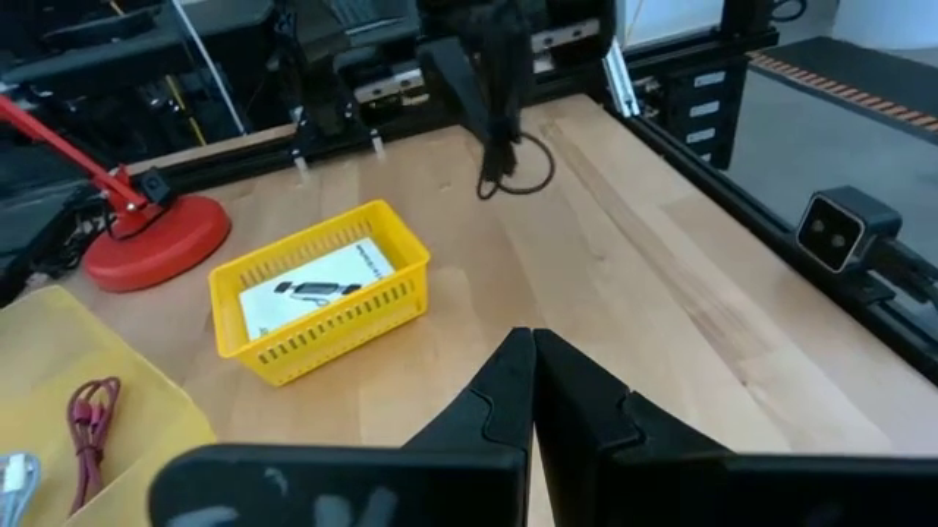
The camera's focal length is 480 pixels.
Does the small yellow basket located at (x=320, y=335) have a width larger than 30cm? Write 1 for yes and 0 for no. 0
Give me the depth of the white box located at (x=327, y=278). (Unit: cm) Its depth is about 37.6cm.
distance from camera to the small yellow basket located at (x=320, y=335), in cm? Somewhere near 33.2cm.
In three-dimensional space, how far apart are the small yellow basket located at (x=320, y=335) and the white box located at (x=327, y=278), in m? roughly 0.060m
